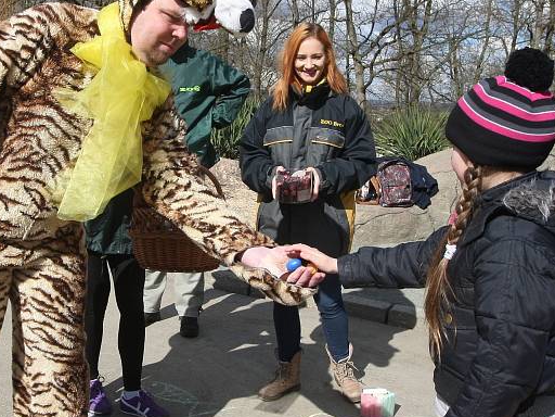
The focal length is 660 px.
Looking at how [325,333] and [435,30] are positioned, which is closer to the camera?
[325,333]

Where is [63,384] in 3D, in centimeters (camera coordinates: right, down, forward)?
(-79, 65, 237)

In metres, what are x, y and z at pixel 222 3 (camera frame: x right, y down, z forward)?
(-0.17, -0.64, 2.11)

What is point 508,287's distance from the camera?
1.71 meters

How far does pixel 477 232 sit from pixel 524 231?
4.8 inches

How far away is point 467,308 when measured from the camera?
1870mm

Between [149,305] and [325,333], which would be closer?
[325,333]

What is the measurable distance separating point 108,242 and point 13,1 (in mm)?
9280

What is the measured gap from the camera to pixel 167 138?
2479mm

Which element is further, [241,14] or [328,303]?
[328,303]

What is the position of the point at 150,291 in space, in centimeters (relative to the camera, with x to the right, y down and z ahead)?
(-93, 61, 478)

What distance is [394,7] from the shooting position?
17.9 meters

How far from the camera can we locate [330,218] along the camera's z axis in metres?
3.58

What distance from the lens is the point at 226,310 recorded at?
17.0 feet

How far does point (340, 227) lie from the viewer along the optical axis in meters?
3.59

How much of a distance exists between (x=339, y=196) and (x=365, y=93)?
48.2 ft

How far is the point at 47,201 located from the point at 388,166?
5.85m

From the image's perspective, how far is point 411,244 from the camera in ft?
7.54

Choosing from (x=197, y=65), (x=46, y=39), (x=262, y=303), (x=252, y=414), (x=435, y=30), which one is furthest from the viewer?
(x=435, y=30)

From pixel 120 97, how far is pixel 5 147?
405 mm

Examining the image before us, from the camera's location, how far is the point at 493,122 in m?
1.84

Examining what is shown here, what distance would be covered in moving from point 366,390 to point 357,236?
385 centimetres

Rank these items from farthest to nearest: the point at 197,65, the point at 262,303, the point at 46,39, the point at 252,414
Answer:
the point at 262,303 > the point at 197,65 > the point at 252,414 > the point at 46,39
